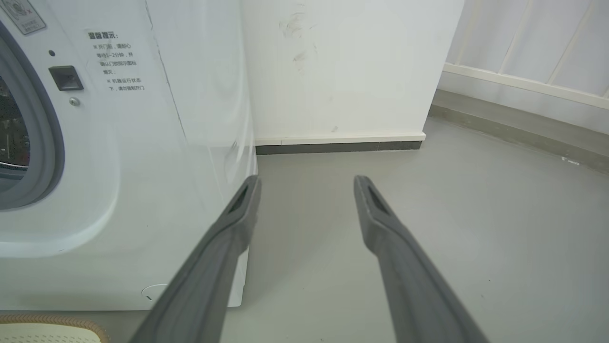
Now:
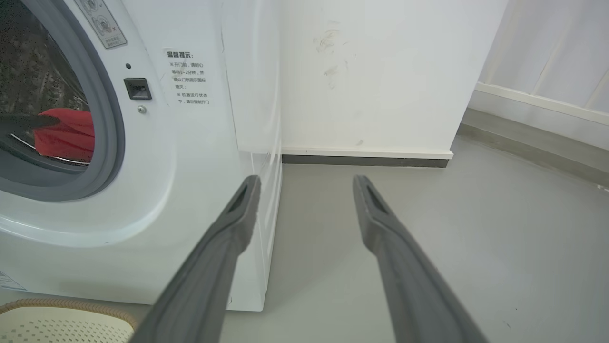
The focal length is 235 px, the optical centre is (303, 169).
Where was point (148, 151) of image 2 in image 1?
[89, 148]
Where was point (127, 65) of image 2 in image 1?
[51, 53]
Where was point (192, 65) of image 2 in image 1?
[118, 46]
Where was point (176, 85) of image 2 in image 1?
[104, 71]
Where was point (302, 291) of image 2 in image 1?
[282, 282]
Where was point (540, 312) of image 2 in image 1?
[513, 282]
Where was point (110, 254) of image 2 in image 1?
[67, 263]
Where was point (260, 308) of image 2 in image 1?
[238, 303]
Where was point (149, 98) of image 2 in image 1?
[80, 88]
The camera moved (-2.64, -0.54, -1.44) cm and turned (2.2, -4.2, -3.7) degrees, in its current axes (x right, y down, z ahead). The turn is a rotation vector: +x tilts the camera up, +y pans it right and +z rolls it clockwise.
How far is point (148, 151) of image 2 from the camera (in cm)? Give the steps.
Same point in image 1: (89, 148)
Lens distortion: too large to triangulate
Depth by eye: about 28.0 cm
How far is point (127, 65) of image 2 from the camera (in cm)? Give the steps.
Same point in image 1: (51, 53)
Lens distortion: too large to triangulate
Depth by eye: about 22.4 cm
